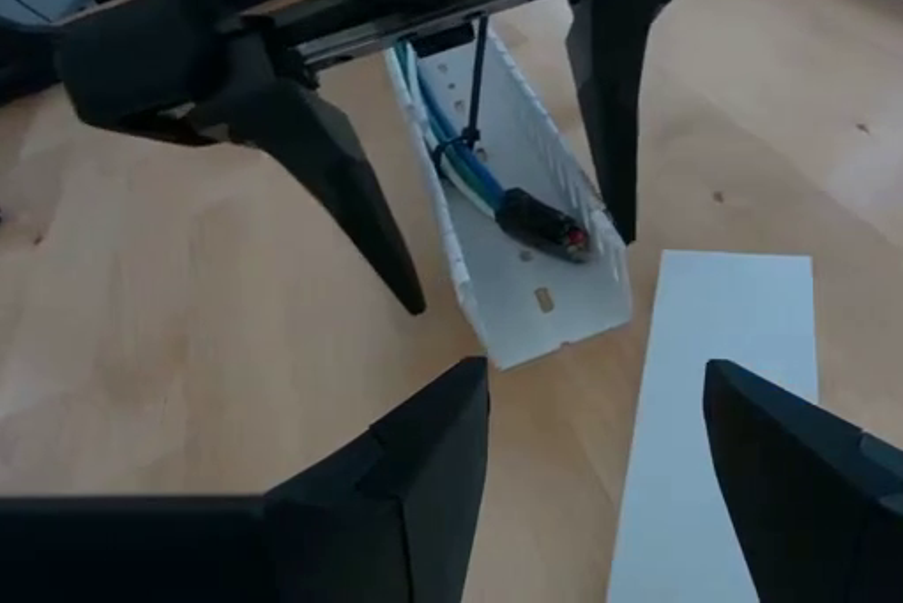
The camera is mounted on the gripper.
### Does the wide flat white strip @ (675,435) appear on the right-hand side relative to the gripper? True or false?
True

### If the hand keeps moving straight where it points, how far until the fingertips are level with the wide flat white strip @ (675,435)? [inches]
2.2 in

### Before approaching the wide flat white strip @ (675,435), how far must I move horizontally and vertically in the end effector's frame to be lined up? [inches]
Right 1.3 in, down 2.0 in

